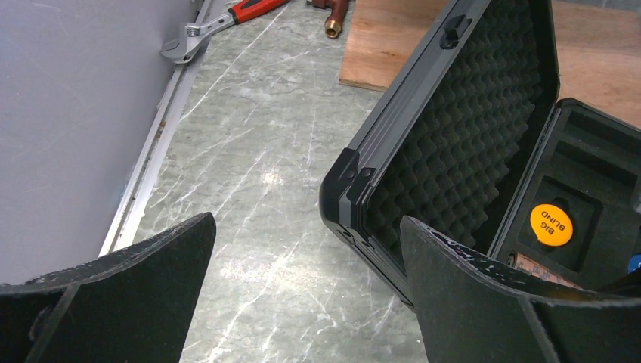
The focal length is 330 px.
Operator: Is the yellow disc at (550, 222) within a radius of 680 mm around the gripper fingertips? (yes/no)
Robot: Yes.
